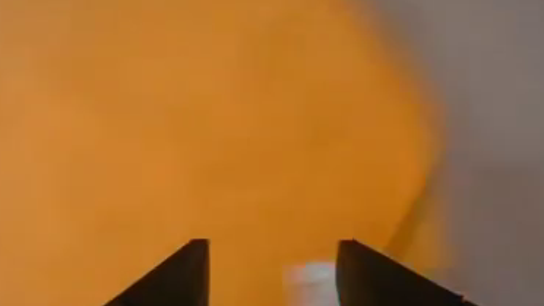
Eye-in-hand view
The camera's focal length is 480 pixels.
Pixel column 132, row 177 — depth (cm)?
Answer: The camera is 17.8 cm from pixel column 132, row 177.
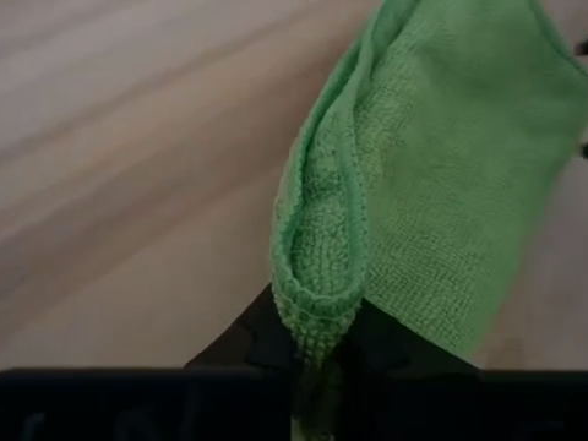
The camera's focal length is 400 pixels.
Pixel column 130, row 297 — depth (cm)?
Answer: The camera is 11.7 cm from pixel column 130, row 297.
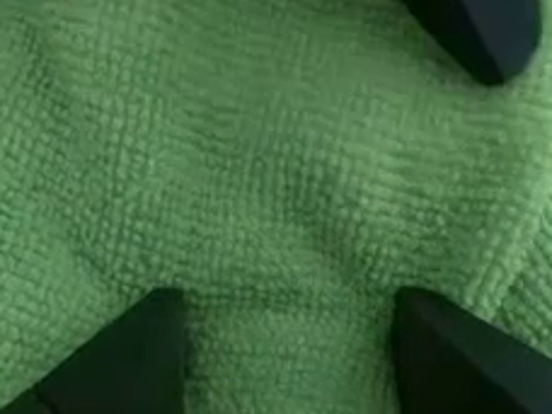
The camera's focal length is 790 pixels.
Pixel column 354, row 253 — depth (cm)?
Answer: The camera is 10.9 cm from pixel column 354, row 253.
